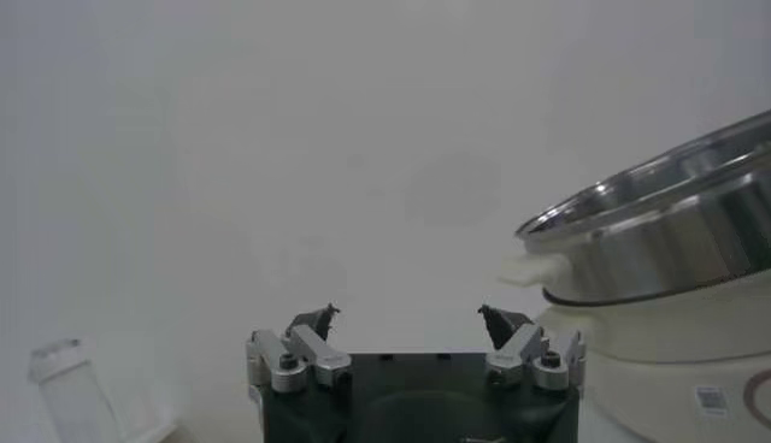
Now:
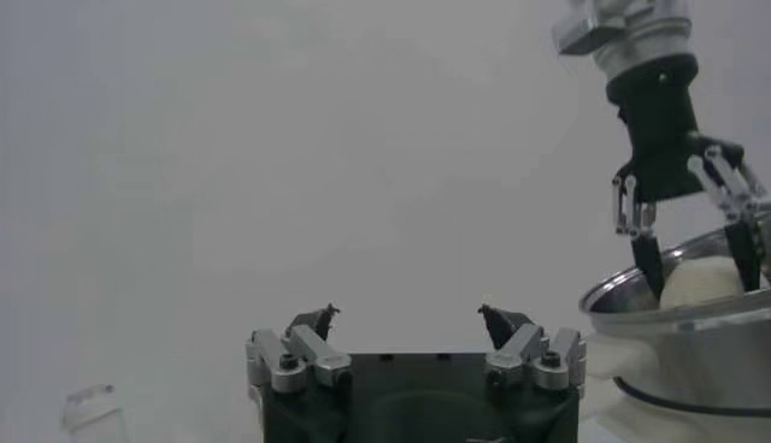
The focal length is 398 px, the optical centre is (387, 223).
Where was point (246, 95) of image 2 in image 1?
[196, 44]
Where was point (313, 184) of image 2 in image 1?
[270, 135]
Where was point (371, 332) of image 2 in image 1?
[333, 276]
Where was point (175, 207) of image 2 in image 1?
[129, 161]
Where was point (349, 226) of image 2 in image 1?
[308, 176]
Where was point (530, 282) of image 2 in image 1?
[481, 224]
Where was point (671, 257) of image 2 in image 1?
[599, 190]
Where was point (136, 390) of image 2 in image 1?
[104, 343]
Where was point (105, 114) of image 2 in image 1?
[41, 63]
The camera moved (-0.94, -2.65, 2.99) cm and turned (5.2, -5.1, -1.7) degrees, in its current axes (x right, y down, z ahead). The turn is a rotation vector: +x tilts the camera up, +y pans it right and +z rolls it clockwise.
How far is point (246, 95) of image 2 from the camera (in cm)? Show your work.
Same point in image 1: (196, 44)
Lens distortion: small
With the camera's turn undone = (196, 44) rotated by (-5.2, 5.1, 1.7) degrees = (248, 87)
Disparity in y = 87 - 95 = -8 px, too small to triangulate
Estimated depth ≈ 64.7 cm
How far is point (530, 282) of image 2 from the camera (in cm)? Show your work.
Same point in image 1: (481, 224)
Lens distortion: small
With the camera's turn undone = (481, 224) rotated by (-5.2, 5.1, 1.7) degrees = (519, 264)
Disparity in y = 264 - 282 = -18 px
Pixels from centre = 264 - 223 = 41 px
Depth = (focal length · move down - pixels from centre · move ahead) / disparity = (398 · (-2.65) - 41 · 2.99) / (-18) = (-1054.7 - 122.59) / (-18) = -1177.29 / (-18) = 65.4 cm
